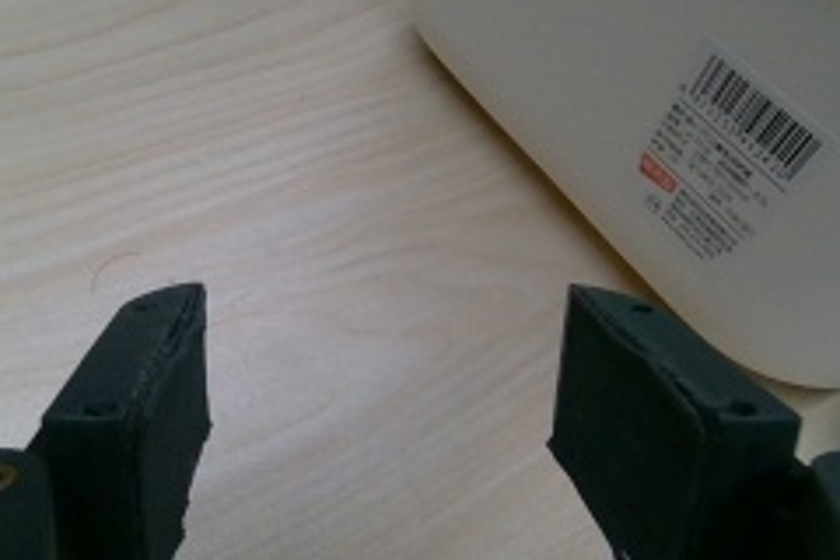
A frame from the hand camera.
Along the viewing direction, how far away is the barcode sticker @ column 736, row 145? 135 millimetres
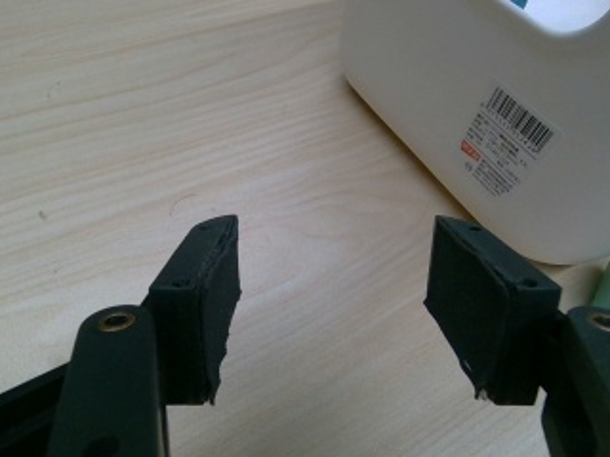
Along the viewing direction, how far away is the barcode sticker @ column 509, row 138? 140 millimetres
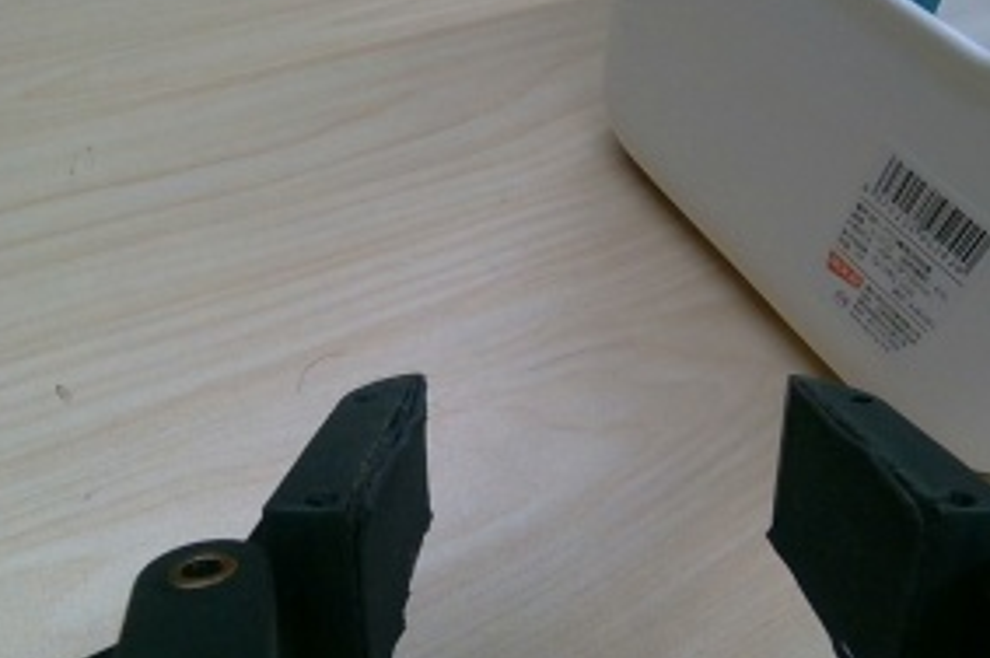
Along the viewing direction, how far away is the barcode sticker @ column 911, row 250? 143 millimetres
